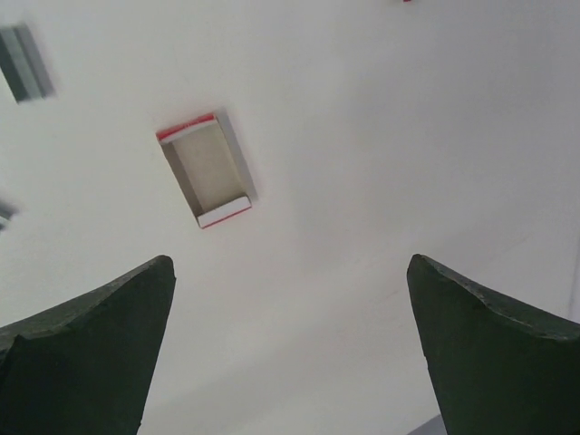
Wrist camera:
Input: Tell me how far into the scene the staples at pixel <19, 62> sits, measured from the camera. Report lengths in centimetres.
Output: 19.7 centimeters.
Input: What's the distance to the surface at <571, 97> from the camera position in centimetres?
Output: 35.8 centimeters.
Input: Please compare the small open box at pixel <207, 169> and the surface at <202, 399> and say which is nearer to the camera.
Output: The small open box at pixel <207, 169>.
Input: how much deeper in the frame is the surface at <223, 286> than the surface at <226, 49>
Report lengths in centimetres.
Output: 6.9 centimeters.
Input: What is the depth value of the surface at <187, 275> in centimetres?
Output: 28.4 centimeters.
